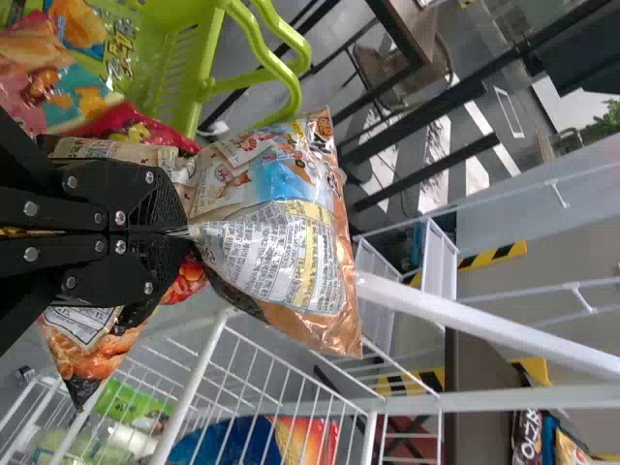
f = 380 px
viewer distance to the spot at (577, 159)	187.1 cm
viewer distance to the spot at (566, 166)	190.1 cm
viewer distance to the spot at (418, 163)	319.9 cm
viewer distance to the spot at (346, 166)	231.1 cm
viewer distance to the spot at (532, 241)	181.7 cm
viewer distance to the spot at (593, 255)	154.7 cm
